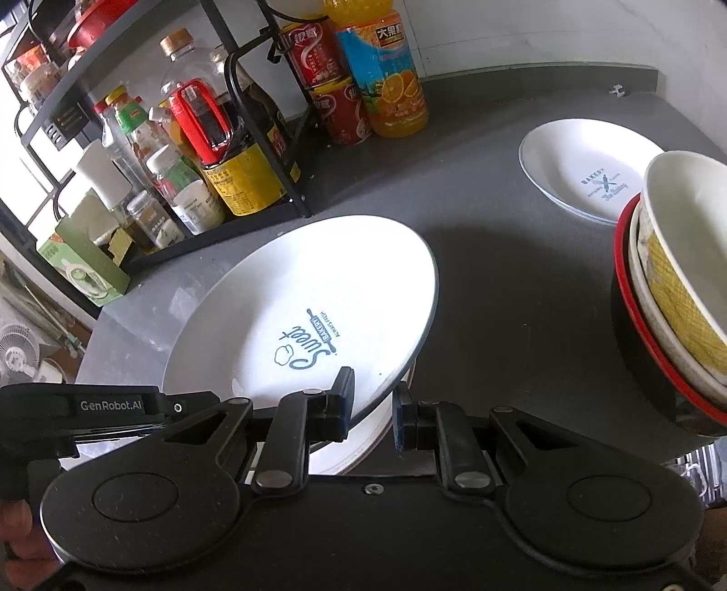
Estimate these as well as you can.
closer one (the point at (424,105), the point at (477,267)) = point at (477,267)
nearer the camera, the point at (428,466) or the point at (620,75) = point at (428,466)
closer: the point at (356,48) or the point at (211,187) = point at (356,48)
